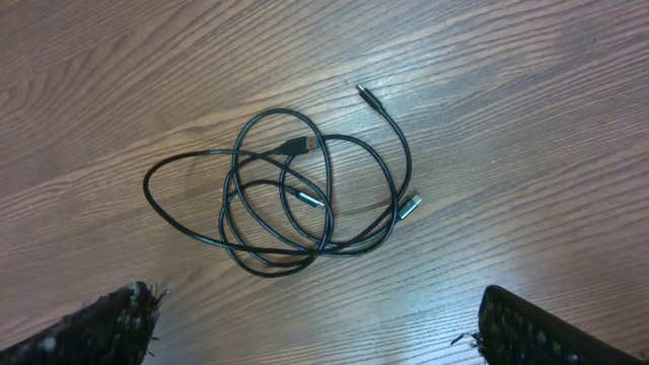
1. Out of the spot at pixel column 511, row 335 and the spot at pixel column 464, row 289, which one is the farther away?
The spot at pixel column 464, row 289.
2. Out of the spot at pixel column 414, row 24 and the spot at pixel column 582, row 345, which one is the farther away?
The spot at pixel column 414, row 24.
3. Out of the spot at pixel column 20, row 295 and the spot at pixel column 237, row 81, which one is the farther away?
The spot at pixel column 20, row 295.
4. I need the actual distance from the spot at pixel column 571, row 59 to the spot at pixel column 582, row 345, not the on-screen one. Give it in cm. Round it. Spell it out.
Thirty-two centimetres.
